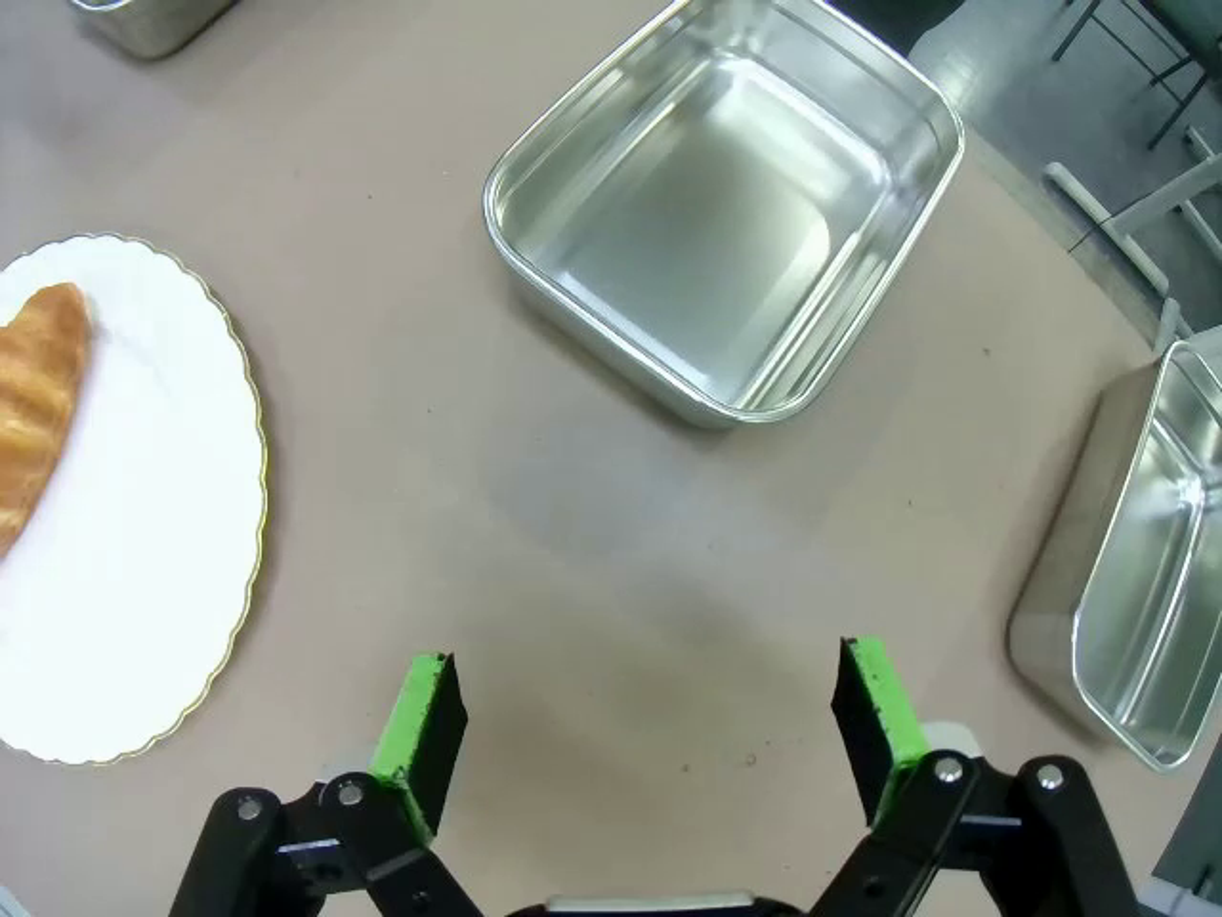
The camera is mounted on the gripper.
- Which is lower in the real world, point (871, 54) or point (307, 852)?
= point (871, 54)
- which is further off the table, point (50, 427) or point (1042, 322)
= point (50, 427)
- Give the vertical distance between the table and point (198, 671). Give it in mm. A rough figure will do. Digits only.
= 16
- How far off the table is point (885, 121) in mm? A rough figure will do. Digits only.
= 27
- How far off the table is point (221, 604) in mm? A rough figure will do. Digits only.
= 15
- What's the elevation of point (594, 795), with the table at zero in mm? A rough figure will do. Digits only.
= 0
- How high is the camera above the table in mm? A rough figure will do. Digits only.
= 255
